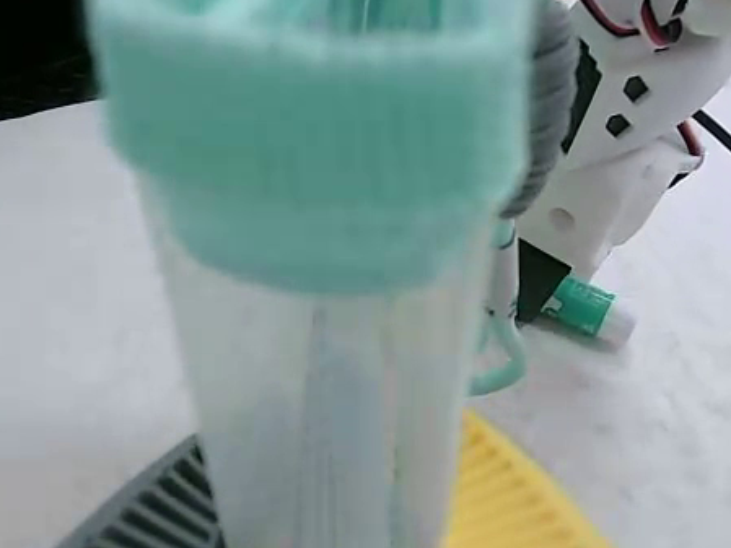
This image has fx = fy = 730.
- the glue stick located at 591,309 depth value: 32.1 cm
- the spot at pixel 135,405 to the spot at pixel 188,408 straight line: 2.1 cm
- distance camera to the spot at pixel 617,337: 32.4 cm
- the glue stick located at 591,309 ↔ the spot at pixel 523,392 distance: 5.1 cm
- the spot at pixel 625,291 z-depth: 34.8 cm
- camera depth of the spot at pixel 523,392: 30.1 cm
